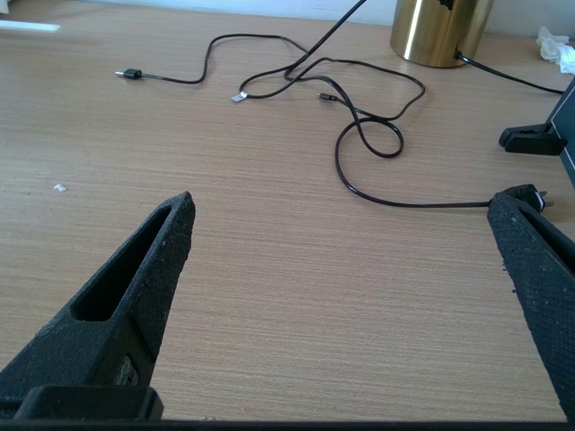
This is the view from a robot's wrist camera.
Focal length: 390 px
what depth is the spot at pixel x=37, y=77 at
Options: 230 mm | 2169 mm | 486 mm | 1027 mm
486 mm
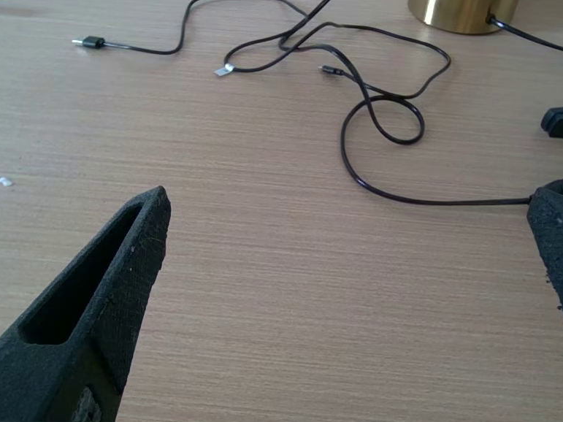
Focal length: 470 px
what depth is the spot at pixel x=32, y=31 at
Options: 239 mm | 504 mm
504 mm
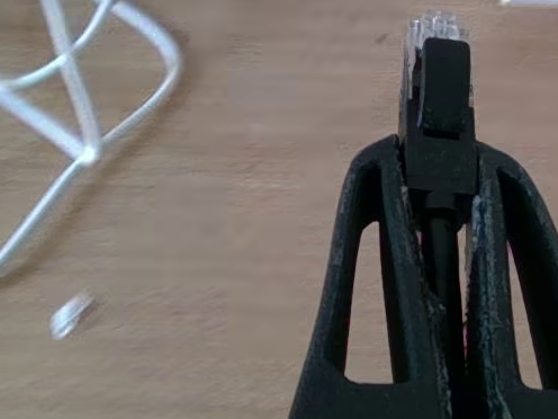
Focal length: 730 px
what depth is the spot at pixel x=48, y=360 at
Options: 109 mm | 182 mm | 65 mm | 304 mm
182 mm
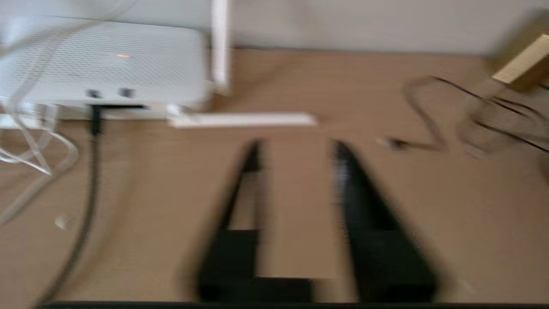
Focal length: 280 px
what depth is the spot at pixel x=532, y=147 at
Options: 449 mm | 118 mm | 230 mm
449 mm
